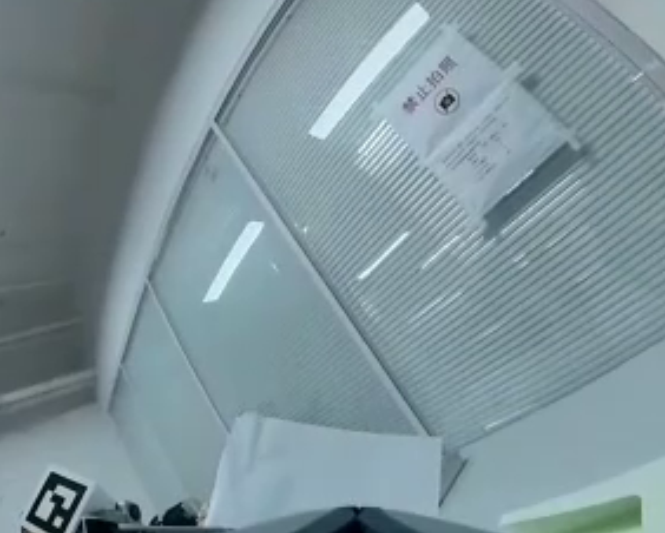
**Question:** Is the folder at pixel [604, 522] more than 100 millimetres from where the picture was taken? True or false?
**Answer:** true

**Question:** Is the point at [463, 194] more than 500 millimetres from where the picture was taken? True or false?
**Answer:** true

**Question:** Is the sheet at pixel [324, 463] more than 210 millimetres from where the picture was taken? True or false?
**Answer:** true

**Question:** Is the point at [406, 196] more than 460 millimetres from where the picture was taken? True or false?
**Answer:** true

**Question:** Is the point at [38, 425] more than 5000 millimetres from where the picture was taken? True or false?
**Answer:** false

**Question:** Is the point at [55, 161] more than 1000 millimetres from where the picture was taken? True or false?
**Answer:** true

